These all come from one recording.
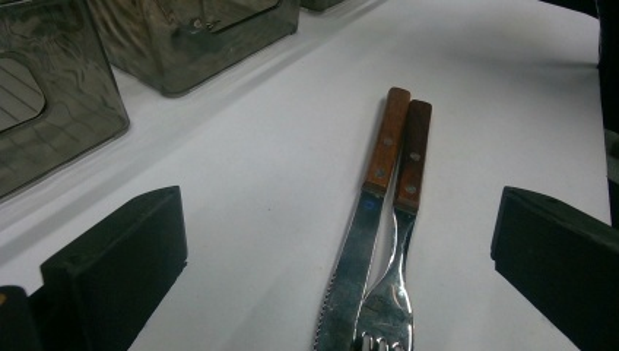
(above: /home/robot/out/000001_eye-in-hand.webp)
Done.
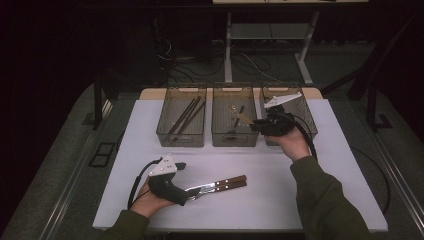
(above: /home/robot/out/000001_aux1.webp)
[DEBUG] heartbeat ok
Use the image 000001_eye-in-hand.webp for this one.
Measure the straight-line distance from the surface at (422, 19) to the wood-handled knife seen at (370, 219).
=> 0.291m
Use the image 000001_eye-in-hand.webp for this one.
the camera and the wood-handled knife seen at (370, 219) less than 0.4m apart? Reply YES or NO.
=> YES
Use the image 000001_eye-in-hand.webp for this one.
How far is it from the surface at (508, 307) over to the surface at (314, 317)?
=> 0.090m
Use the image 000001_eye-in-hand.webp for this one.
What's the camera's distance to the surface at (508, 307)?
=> 0.144m
